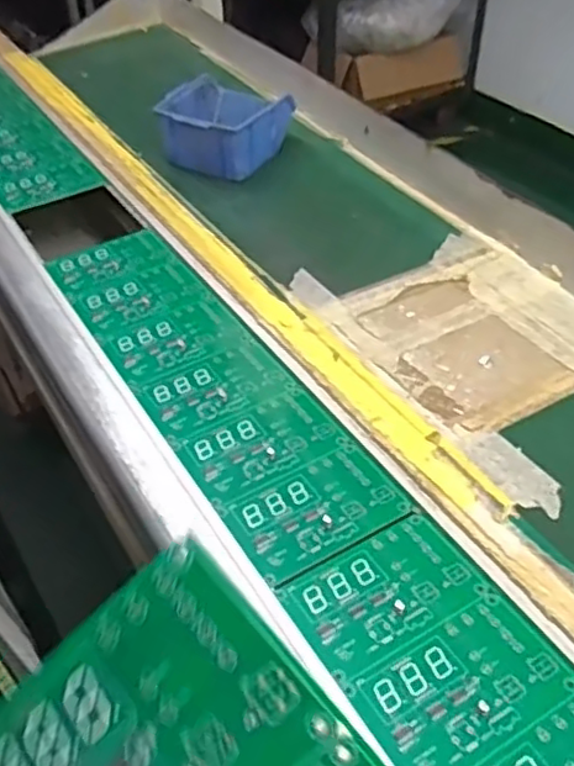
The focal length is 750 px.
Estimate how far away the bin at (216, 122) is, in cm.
89.9
